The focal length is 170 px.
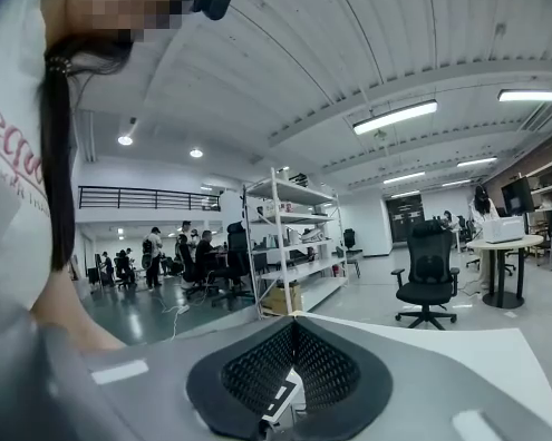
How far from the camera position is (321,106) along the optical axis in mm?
1634

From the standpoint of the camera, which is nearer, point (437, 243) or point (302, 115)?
point (437, 243)

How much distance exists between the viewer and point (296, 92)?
145.5 cm

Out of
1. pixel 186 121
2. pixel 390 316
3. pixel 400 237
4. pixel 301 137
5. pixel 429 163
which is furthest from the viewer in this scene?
pixel 400 237

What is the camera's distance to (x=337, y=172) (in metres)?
3.163

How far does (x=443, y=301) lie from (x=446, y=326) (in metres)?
0.332

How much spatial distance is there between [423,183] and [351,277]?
3.249 metres

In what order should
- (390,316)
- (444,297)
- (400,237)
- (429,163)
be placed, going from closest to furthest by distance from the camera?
(444,297) → (390,316) → (429,163) → (400,237)

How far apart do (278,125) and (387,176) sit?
3.082 m

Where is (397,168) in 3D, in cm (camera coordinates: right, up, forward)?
(275.1, 128.1, 325.3)

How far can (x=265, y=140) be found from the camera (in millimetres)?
2188

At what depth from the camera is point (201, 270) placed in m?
2.222

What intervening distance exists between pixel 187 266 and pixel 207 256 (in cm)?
30.9

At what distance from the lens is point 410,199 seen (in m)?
3.652

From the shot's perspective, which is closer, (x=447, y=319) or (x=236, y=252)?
(x=447, y=319)

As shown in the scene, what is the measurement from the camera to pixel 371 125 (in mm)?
1493

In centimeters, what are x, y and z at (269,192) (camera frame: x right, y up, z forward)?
(-7.7, 31.9, 189.2)

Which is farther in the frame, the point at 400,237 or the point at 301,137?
the point at 400,237

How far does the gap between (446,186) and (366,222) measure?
2393 millimetres

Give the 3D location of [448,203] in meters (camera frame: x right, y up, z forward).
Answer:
(4.310, 0.582, 2.979)

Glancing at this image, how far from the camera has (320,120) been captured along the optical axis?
1668mm

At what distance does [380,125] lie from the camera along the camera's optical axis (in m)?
1.472

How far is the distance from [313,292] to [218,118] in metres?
2.316
